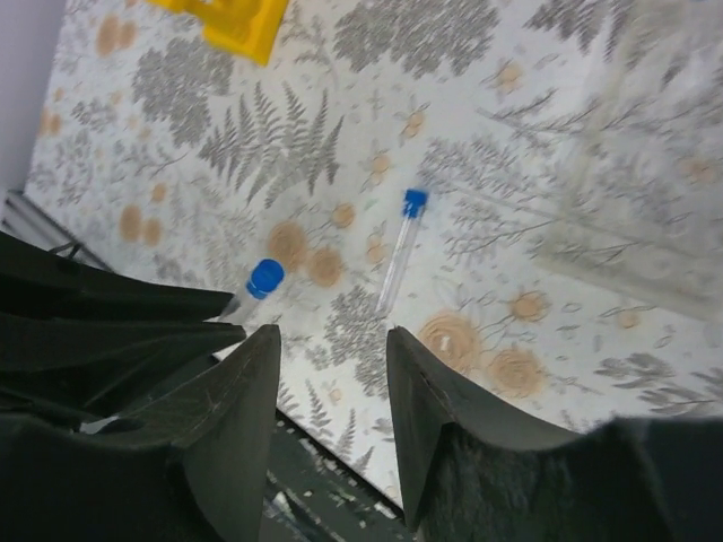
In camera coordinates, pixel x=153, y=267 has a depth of 18 inches.
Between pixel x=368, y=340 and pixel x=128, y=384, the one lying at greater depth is pixel x=368, y=340.
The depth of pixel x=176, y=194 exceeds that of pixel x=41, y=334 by 11 inches.
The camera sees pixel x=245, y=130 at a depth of 16 inches.
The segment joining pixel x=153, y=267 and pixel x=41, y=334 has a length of 12 inches.
